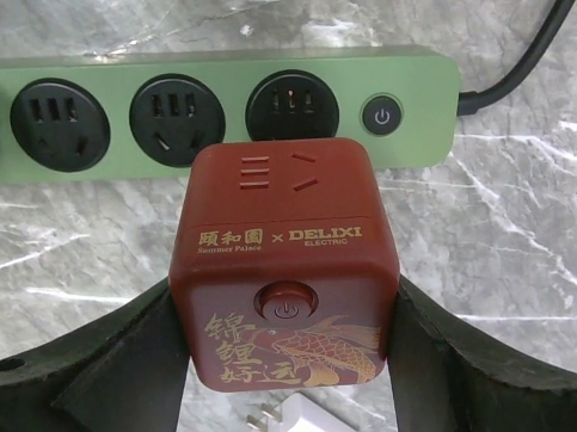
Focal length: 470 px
* **pixel of the green power strip:** (416, 92)
